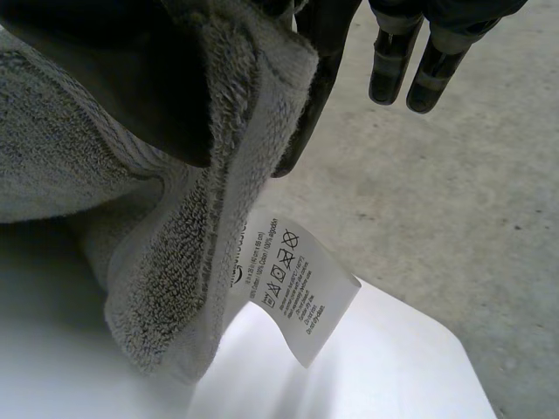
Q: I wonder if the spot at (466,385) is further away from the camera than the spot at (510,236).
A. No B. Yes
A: A
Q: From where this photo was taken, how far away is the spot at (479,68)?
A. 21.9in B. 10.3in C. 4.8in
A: A
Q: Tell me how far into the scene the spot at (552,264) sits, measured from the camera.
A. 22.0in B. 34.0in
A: A
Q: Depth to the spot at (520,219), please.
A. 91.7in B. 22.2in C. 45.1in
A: B
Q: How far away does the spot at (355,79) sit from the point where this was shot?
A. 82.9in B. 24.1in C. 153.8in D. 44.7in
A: B
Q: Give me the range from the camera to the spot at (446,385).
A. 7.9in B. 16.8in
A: B
